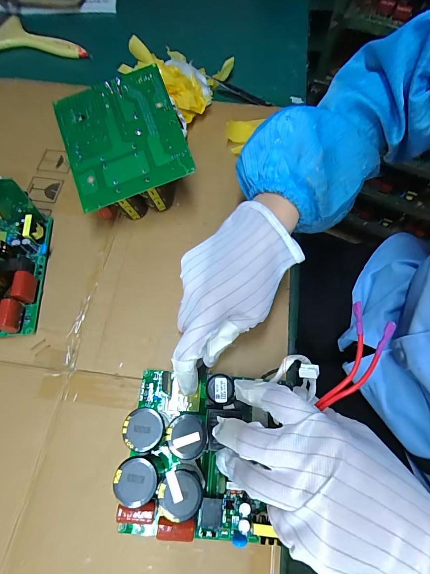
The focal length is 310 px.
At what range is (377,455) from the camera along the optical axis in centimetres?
19.3

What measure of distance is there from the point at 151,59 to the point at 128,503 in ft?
1.550

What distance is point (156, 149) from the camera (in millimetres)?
322

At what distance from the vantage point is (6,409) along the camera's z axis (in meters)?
0.281

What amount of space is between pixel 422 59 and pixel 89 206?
0.311m

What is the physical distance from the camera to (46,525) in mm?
243

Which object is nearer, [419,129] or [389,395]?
[419,129]

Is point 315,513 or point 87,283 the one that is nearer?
point 315,513

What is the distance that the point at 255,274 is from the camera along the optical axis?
25.3cm

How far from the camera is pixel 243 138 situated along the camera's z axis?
412 millimetres

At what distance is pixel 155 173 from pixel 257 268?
5.93 inches

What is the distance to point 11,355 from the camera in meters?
0.301

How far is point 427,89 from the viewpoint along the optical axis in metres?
0.254

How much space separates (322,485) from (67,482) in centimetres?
20.4

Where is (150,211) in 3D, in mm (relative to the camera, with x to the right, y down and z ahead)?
(-75, -89, 366)

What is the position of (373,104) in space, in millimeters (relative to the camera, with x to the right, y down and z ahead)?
(138, -158, 271)

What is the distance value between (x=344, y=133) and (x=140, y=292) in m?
0.240

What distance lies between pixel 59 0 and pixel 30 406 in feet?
2.171

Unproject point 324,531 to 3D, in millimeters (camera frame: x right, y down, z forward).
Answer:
(59, 131, 167)

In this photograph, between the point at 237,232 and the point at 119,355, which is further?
the point at 119,355

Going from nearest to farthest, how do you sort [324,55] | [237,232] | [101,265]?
1. [237,232]
2. [101,265]
3. [324,55]

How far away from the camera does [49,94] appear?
1.483ft

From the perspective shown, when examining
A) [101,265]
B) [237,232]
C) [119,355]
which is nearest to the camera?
[237,232]
